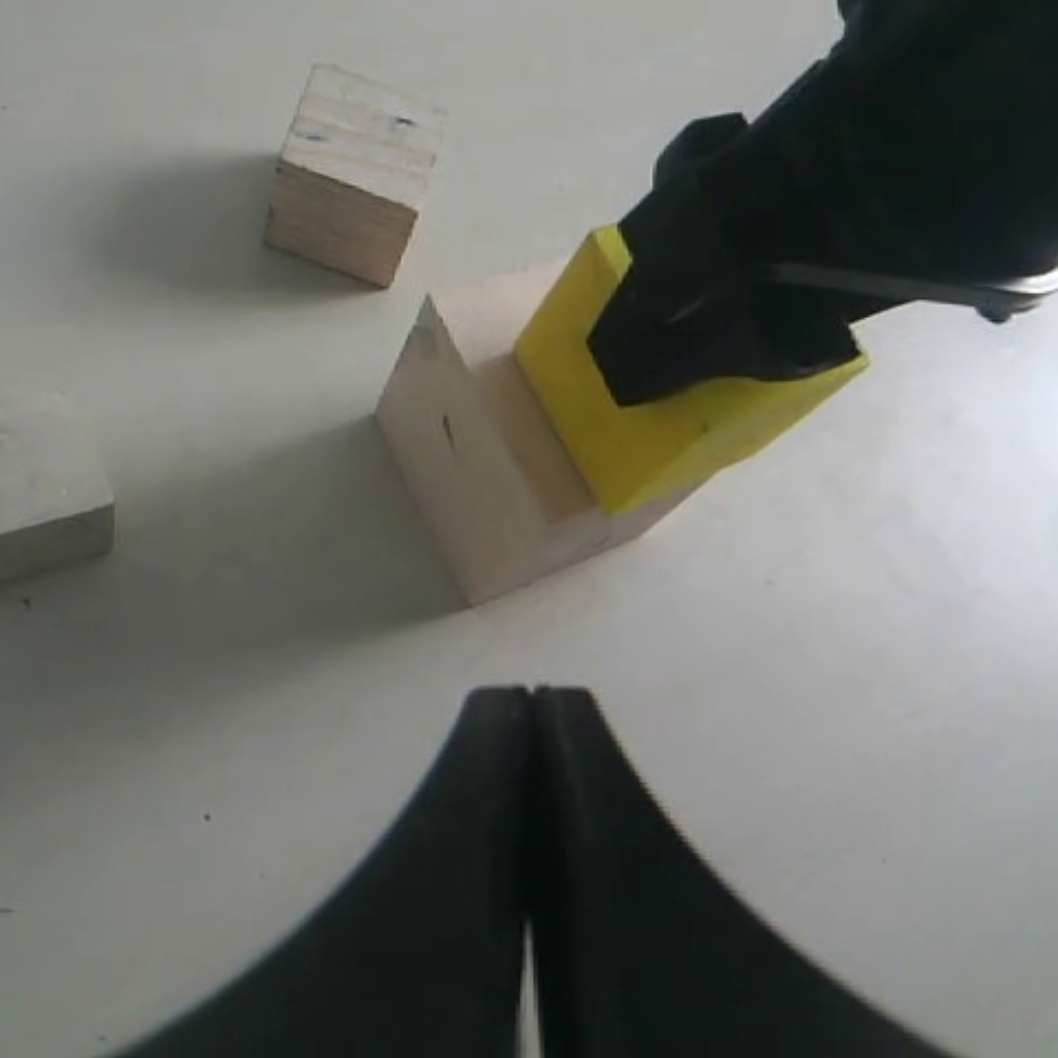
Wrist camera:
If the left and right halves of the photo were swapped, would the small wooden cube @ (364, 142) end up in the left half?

No

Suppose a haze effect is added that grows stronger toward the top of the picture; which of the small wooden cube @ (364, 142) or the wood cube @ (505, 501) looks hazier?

The small wooden cube

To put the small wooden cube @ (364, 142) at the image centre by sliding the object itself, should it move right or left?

Right

